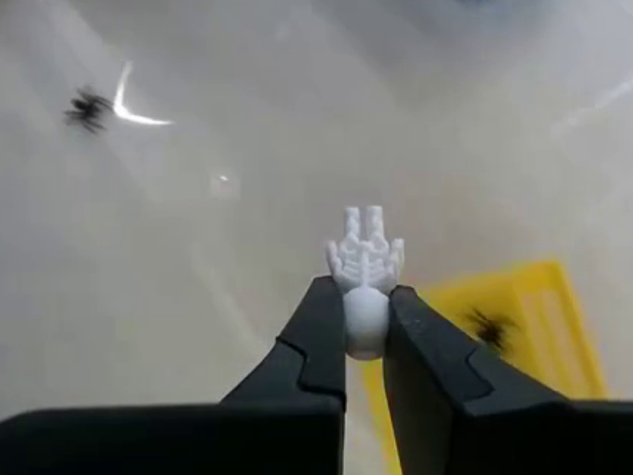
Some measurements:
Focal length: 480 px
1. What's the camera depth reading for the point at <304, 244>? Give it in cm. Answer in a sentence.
Seen from the camera, the point at <304, 244> lies at a depth of 30.8 cm.
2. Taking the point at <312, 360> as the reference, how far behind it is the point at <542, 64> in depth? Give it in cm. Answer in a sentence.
From the camera, the point at <542, 64> is more distant than the point at <312, 360> by 24.2 cm.
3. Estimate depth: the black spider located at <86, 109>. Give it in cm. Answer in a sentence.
Looking through the camera, the black spider located at <86, 109> is about 33.6 cm away.
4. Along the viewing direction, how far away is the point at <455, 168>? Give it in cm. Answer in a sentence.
The depth of the point at <455, 168> is 30.7 cm.
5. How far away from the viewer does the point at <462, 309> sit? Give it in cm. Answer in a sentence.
Along the camera's viewing axis, the point at <462, 309> is 28.9 cm out.
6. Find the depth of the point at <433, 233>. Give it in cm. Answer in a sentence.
The distance from the camera to the point at <433, 233> is 30.2 cm.
